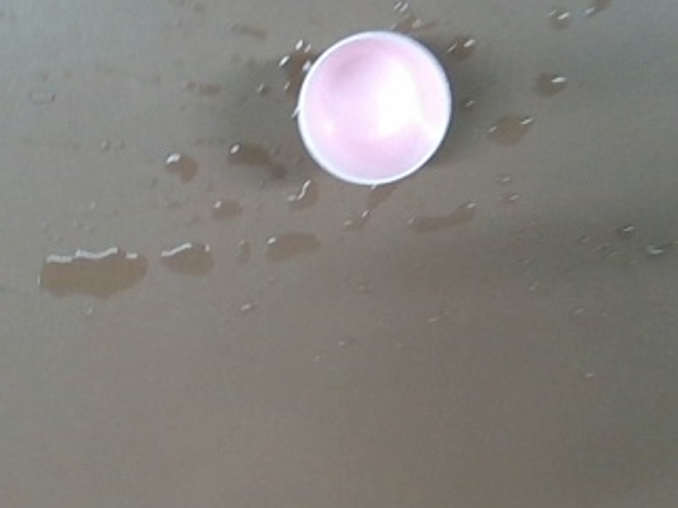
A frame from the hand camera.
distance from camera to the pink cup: 0.438 meters.
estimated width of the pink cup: 0.079 meters.
